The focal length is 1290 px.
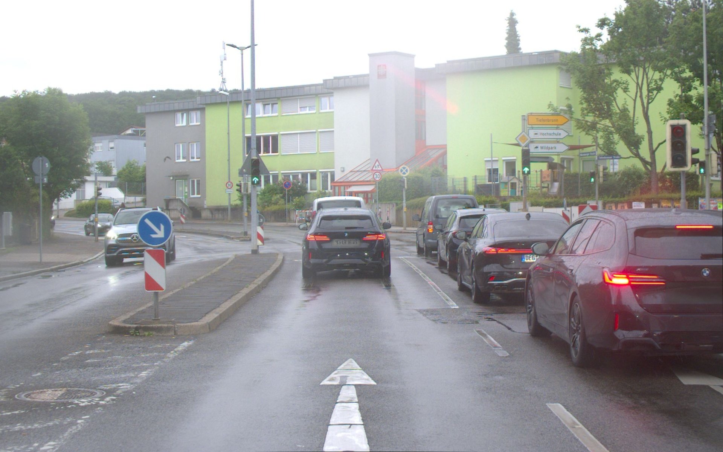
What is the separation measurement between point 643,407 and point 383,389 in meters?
2.29

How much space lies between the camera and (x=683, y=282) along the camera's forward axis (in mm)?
11282

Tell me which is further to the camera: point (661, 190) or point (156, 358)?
point (661, 190)

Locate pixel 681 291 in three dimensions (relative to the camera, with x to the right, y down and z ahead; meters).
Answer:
(2.77, 0.59, 11.06)

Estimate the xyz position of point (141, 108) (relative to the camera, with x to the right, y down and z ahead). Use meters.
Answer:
(-2.61, -1.35, 15.48)

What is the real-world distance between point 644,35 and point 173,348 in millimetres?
57728

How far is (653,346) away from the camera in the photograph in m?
11.2

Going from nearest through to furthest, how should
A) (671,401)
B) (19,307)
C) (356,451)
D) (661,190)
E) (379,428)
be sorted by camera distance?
(356,451)
(379,428)
(671,401)
(19,307)
(661,190)

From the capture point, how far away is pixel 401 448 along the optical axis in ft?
26.4

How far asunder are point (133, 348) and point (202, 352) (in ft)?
2.56

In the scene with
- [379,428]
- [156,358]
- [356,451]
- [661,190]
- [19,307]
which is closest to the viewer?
[356,451]

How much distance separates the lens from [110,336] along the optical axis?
1521 cm

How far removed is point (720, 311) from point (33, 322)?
26.6 feet

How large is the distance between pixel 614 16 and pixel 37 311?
55322 millimetres

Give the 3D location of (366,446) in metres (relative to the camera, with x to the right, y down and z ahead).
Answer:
(0.04, 1.40, 8.07)

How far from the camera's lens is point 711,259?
11352mm

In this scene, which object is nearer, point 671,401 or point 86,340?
point 671,401

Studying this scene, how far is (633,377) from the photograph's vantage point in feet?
36.8

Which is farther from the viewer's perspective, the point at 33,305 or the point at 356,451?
the point at 33,305

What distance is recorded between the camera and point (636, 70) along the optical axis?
71.8 metres

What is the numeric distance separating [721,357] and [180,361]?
501cm

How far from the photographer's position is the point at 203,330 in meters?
15.3

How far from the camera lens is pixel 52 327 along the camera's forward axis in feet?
50.1
